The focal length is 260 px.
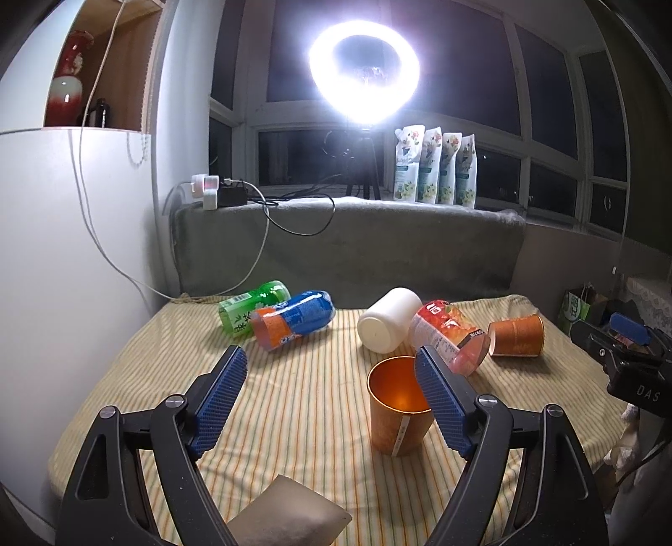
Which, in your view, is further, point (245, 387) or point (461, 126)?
point (461, 126)

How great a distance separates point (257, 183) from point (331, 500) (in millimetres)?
1307

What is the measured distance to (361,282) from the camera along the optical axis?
554 mm

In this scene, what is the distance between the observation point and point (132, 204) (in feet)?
1.324

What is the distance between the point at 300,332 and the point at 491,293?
1.623 ft

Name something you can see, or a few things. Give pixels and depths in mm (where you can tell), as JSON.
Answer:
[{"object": "green bottle", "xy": [252, 305]}, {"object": "striped table", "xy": [294, 420], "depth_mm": 255}, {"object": "white cup", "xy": [389, 319], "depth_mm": 344}, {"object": "blue-orange bottle", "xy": [294, 319], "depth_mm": 371}, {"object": "orange paper cup", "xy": [397, 414], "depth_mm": 172}]

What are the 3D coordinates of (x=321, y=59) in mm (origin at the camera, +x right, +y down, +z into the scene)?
(-23, -507, 437)

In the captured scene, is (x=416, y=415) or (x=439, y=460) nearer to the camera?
(x=416, y=415)

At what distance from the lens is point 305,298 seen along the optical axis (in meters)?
0.400

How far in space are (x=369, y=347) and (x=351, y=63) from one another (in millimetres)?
668

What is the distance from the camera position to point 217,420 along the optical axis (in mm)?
76

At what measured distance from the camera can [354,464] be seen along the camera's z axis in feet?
0.661

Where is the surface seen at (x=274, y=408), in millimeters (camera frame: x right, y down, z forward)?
(-66, 151, 270)

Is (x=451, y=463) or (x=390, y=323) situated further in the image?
(x=390, y=323)

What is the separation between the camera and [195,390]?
0.078 m

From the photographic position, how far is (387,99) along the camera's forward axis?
50.3cm

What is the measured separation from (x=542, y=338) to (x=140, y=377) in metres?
0.598

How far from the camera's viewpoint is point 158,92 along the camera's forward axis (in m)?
0.381
